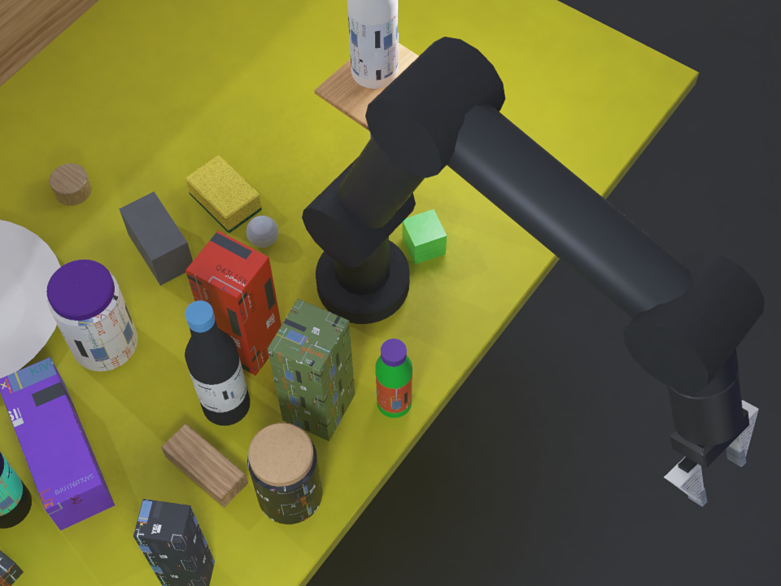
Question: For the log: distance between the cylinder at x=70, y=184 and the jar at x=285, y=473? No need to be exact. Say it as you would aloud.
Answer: two feet

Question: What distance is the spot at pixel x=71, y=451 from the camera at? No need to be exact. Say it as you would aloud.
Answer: five feet

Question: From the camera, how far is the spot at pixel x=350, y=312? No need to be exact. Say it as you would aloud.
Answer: five feet

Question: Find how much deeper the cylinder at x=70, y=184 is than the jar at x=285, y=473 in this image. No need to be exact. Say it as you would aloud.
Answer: one foot

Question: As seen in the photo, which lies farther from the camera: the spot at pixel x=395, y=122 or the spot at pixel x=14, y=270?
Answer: the spot at pixel x=14, y=270

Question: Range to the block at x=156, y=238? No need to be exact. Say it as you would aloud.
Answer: five feet

